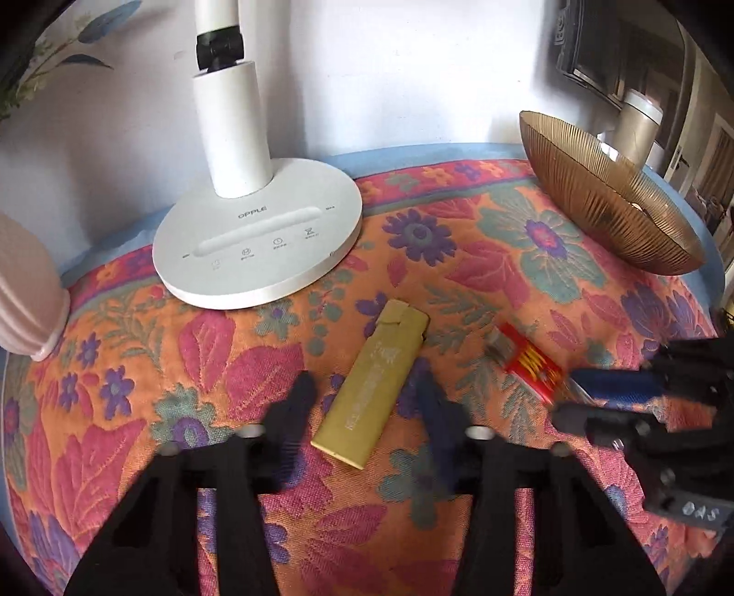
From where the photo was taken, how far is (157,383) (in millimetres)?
114

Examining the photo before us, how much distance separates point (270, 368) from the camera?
0.414 feet

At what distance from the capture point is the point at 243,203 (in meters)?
0.181

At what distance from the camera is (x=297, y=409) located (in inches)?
3.56

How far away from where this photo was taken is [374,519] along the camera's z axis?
3.47 inches

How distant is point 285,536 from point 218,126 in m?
0.226

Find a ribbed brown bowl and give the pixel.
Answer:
[605,196]

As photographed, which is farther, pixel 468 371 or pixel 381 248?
pixel 381 248

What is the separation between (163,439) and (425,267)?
17.4 centimetres

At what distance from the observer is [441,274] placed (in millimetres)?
165

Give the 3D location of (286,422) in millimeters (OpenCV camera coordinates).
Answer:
(-24, 36, 81)

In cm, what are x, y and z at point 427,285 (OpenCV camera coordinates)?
(3.6, -1.2, 15.9)

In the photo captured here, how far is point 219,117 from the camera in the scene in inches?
5.26

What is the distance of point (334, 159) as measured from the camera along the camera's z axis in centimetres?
26.7

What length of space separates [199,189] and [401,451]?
23.9 centimetres

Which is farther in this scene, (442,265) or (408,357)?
(442,265)

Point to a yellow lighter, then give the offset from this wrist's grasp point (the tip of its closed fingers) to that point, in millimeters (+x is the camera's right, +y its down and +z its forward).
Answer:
(374, 383), offset (5, -3, -18)

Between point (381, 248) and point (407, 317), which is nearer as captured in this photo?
point (407, 317)
